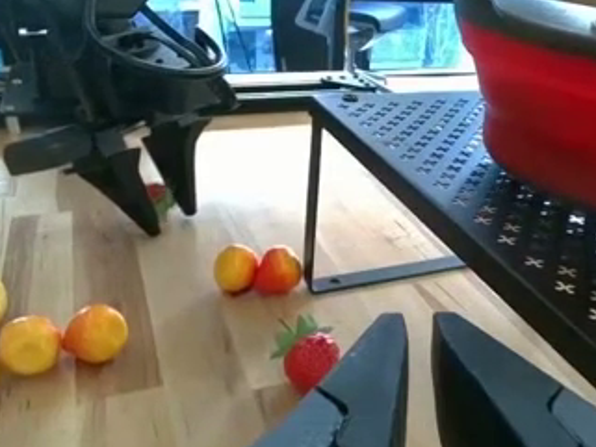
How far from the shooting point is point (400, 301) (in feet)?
1.331

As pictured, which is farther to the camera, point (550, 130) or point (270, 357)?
point (270, 357)

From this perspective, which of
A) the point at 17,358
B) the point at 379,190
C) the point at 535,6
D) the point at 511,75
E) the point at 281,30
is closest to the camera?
the point at 535,6

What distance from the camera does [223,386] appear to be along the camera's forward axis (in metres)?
0.334

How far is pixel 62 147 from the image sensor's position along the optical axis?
0.404 metres

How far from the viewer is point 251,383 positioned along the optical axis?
0.337 meters

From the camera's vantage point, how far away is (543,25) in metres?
0.174

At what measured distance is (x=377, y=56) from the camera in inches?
139.12

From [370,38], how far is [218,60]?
2931mm

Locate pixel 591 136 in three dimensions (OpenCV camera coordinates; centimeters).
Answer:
(10.1, -3.0, 19.6)

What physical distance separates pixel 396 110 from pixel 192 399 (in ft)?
0.637

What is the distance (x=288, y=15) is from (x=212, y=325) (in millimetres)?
3390

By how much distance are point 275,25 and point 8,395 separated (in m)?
3.438

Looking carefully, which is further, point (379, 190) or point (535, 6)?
point (379, 190)

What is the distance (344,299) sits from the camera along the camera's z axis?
409 millimetres

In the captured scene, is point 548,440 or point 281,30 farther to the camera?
point 281,30

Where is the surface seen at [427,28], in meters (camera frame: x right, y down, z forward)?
(0.766, -1.141, 3.462)

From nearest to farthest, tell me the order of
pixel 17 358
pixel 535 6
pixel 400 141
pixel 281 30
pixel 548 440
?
1. pixel 548 440
2. pixel 535 6
3. pixel 400 141
4. pixel 17 358
5. pixel 281 30

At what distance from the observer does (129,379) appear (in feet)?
1.119

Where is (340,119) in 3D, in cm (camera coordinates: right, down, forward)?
(2.4, -5.5, 32.2)

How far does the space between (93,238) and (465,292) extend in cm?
28.4

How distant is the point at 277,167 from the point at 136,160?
0.189 metres

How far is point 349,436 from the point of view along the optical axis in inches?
2.44
